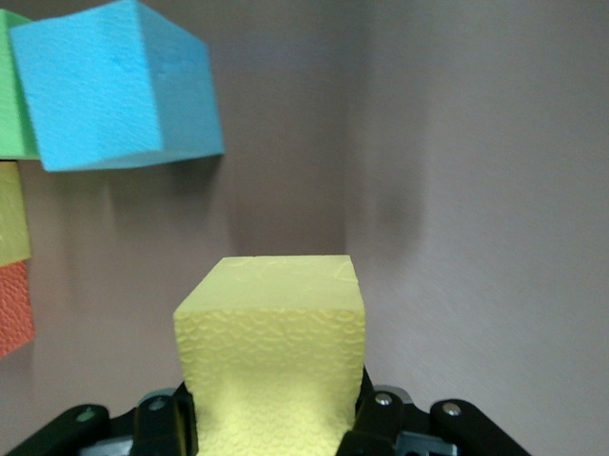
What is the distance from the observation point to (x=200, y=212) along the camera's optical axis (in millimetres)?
214

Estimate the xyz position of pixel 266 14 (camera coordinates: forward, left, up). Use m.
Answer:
(0.189, 0.021, 0.112)

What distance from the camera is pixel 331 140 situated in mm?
194

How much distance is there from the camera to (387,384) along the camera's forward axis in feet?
0.697

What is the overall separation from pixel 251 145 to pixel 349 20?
8.1 cm

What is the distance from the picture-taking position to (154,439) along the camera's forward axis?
90 millimetres

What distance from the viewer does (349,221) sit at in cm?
20.0

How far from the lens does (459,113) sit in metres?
0.181

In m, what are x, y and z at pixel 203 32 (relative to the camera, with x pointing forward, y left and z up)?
(0.197, 0.056, 0.106)

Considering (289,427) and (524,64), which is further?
(524,64)

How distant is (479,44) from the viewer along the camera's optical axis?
0.174 metres

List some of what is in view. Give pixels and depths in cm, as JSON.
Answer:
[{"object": "yellow block", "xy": [271, 356], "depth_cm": 11.0}]

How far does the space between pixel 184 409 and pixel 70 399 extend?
198 millimetres

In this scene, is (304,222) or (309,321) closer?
(309,321)

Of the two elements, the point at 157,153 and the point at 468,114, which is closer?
the point at 157,153

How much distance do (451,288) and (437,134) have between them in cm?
8.1

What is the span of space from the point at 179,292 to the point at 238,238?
2.07 inches

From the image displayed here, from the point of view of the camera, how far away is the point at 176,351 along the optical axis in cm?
23.4
